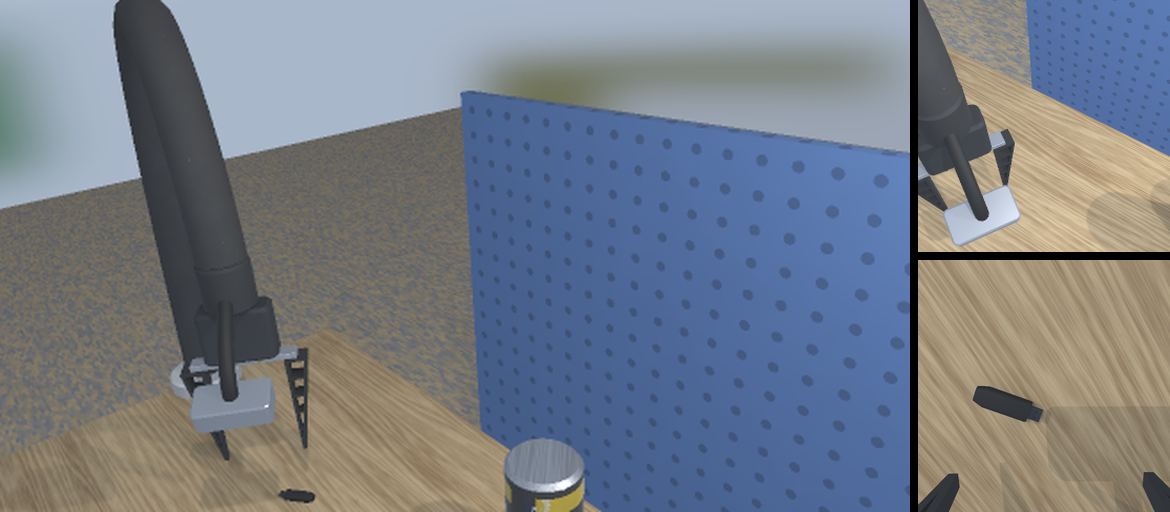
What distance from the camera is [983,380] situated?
156 millimetres

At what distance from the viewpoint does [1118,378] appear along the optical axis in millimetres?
153

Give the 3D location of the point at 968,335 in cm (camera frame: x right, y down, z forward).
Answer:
(-4.1, -2.7, 14.9)

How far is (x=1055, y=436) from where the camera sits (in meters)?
0.166

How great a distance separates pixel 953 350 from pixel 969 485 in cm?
8.8

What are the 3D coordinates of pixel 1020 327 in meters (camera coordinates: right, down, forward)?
(-0.012, -0.031, 0.147)

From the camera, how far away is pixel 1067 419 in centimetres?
16.2

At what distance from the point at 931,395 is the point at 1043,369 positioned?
0.067 metres

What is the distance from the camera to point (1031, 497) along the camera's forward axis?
180 millimetres

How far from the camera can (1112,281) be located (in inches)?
5.44

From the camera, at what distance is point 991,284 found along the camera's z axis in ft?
0.461

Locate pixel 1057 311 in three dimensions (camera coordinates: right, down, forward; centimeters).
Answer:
(0.7, -3.9, 14.3)

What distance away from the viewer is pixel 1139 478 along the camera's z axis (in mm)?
173

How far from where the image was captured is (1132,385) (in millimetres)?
154

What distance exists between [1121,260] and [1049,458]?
0.117 meters
